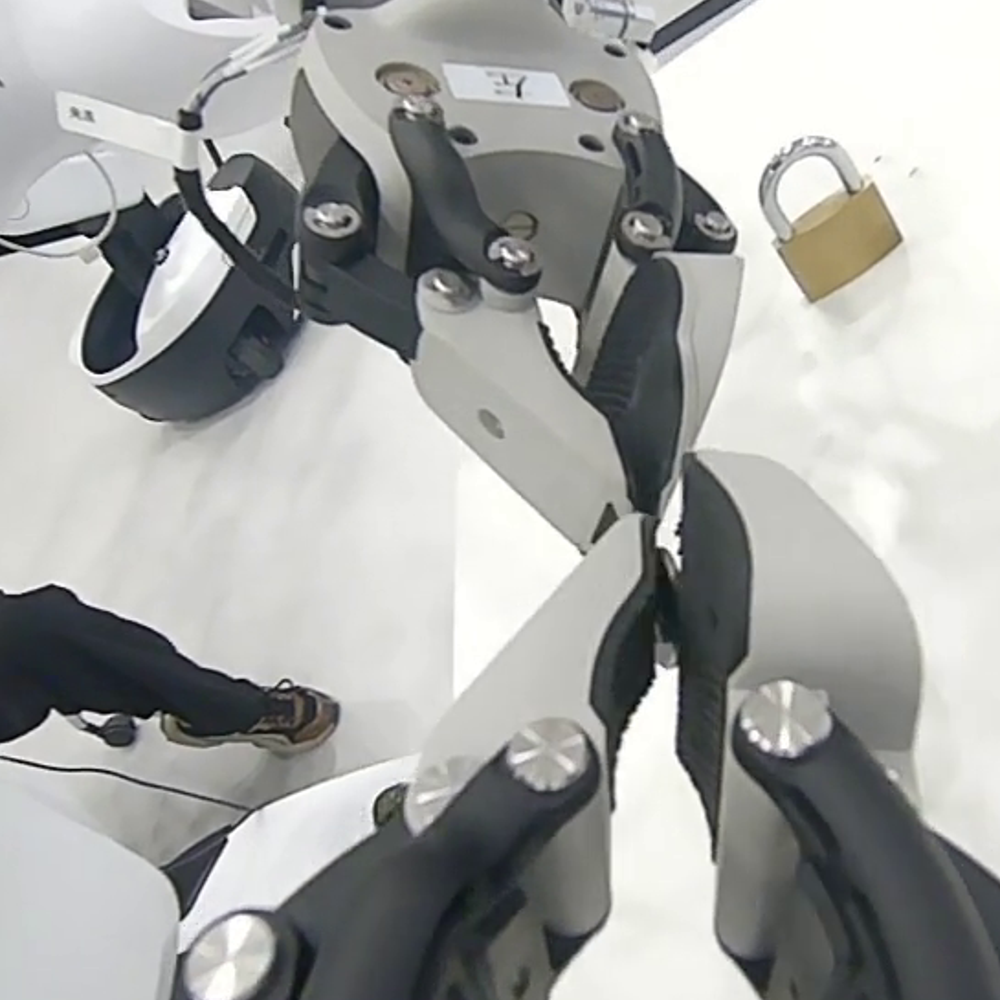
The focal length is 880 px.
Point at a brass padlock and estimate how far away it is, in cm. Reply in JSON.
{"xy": [841, 237], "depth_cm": 34.6}
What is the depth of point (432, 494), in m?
1.75
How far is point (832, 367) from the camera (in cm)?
34.1
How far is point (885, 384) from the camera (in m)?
0.32
